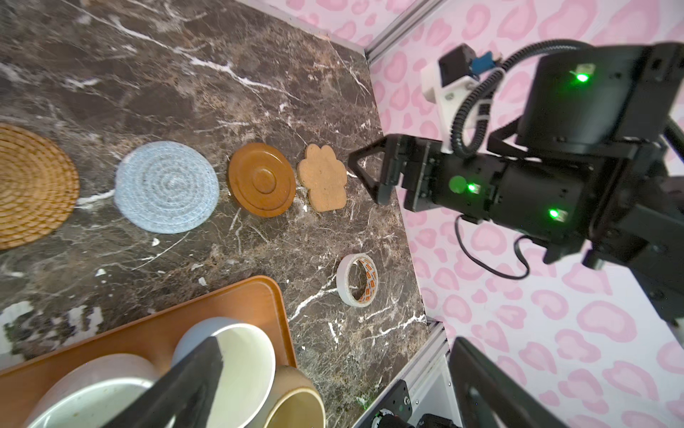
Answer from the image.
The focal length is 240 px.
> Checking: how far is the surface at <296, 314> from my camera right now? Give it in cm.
37.8
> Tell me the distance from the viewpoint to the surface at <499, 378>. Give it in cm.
7.0
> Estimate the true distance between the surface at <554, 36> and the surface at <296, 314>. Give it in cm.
63.7
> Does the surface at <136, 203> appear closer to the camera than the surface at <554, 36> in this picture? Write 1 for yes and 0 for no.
1
